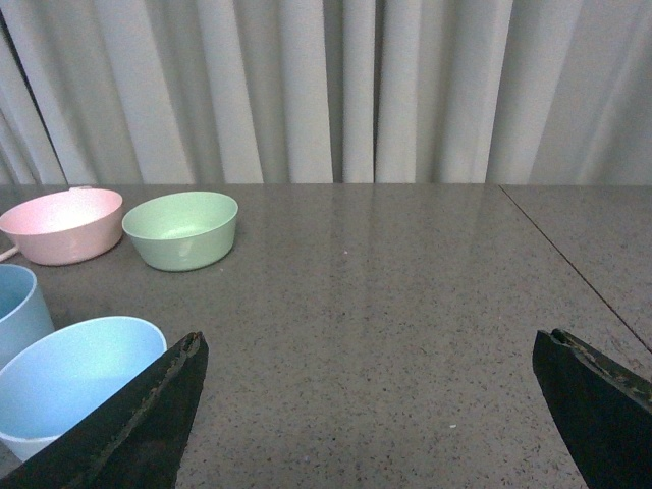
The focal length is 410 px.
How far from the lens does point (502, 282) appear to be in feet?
1.28

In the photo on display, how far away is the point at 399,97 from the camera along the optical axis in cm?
56.2

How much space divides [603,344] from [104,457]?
35.9 centimetres

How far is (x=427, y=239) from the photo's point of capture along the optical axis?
46.9 cm

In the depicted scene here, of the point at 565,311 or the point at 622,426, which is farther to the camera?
the point at 565,311

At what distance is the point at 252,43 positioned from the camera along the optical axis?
551mm

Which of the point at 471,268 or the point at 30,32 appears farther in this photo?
the point at 30,32

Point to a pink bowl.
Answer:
(61,225)

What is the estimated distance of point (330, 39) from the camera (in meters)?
0.55

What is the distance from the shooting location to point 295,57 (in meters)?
0.54

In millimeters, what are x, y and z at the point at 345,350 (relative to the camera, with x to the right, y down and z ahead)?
(15, 78, 313)

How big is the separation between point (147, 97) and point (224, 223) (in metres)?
0.29

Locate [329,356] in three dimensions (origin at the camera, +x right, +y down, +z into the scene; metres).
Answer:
(0.002, 0.081, 0.309)

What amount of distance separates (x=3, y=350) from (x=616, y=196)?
69.8 cm

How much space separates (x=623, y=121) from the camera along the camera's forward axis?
0.61 metres

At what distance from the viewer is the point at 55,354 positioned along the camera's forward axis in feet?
0.71

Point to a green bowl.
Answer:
[181, 229]

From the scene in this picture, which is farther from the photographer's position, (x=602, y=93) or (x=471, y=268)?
(x=602, y=93)

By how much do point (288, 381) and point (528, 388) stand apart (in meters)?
0.17
